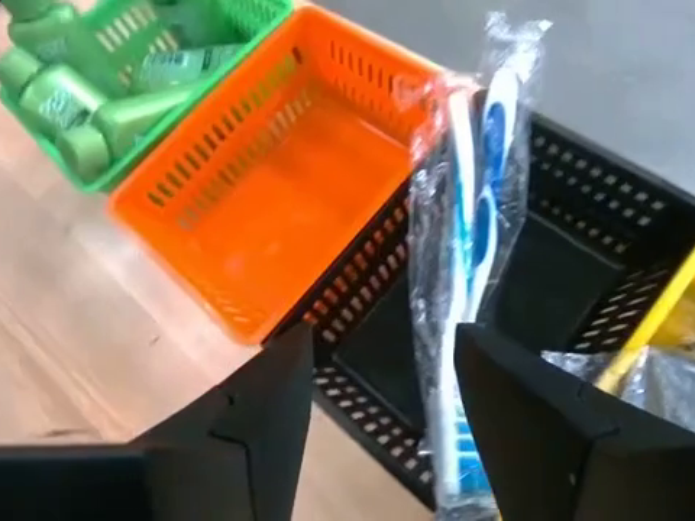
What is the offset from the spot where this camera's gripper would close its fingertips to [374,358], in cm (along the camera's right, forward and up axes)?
(0.3, 12.3, -3.0)

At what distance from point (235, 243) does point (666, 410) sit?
0.216 m

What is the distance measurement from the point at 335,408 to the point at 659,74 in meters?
0.255

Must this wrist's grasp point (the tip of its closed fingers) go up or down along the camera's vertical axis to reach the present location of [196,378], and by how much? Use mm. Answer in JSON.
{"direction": "down", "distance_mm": 45}

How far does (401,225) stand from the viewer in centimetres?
21.9

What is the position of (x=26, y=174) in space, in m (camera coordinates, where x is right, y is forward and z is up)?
(-0.227, 0.327, 0.061)

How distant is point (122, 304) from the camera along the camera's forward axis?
0.275 metres

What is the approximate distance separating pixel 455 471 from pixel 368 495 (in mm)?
71

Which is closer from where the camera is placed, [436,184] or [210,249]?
[436,184]

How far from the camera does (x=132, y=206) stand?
238mm

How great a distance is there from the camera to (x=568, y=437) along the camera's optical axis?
0.204 ft

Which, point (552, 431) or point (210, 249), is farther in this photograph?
point (210, 249)

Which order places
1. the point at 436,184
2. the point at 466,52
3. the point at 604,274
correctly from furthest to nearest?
the point at 466,52 > the point at 604,274 > the point at 436,184

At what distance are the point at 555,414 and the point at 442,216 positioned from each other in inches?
5.33

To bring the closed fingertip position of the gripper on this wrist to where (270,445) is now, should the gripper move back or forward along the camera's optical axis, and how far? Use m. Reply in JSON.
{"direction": "back", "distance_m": 0.042}

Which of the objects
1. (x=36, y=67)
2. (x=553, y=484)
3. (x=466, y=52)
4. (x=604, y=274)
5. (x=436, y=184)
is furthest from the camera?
(x=466, y=52)

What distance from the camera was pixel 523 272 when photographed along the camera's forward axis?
0.234 meters

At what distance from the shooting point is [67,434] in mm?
252

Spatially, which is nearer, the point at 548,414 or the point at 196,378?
the point at 548,414

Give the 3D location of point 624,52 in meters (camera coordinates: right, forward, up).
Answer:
(0.161, 0.270, 0.121)

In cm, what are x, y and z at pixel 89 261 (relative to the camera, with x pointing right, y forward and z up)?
(-16.2, 29.1, 0.0)

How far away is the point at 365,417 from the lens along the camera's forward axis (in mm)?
193

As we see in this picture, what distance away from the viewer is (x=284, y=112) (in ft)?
0.926

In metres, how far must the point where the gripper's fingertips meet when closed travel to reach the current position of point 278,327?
0.092

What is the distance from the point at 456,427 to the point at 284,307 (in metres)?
0.081

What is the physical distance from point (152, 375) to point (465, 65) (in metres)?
0.259

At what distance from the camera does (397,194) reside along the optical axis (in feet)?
0.670
